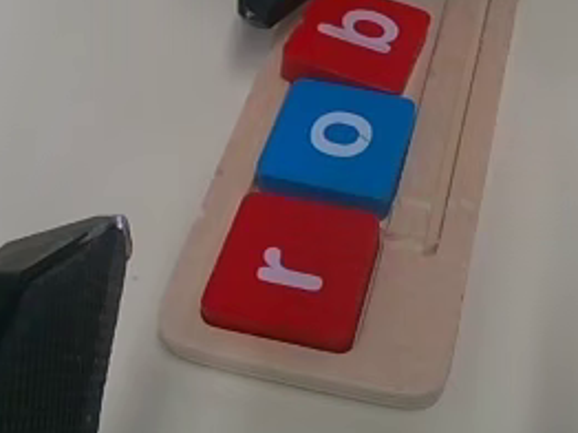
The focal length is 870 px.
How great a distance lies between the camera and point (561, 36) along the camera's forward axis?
0.224 metres

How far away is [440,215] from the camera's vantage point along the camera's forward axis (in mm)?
188

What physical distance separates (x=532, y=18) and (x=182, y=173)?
102mm

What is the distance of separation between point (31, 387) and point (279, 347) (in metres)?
0.097

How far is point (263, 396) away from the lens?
17.4 cm

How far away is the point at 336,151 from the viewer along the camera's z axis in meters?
0.194

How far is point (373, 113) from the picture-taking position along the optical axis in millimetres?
200

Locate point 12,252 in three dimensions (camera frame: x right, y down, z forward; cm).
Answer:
(-2.8, 0.4, 9.1)

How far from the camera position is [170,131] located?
0.709 feet

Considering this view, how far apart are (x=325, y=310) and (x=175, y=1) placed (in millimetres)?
113

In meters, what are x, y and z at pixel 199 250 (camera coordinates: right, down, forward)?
(-0.019, 0.007, 0.189)

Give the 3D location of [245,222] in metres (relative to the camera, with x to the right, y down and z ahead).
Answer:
(-0.009, 0.001, 0.186)

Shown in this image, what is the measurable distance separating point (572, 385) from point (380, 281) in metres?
0.043

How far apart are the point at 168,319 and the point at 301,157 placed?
0.045 metres

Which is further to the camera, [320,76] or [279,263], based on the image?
[320,76]

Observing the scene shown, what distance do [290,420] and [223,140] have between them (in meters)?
0.074

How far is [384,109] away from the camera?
20.1 centimetres

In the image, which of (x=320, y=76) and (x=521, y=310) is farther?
(x=320, y=76)

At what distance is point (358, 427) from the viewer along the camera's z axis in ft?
0.552

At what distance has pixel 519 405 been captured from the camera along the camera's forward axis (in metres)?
0.168
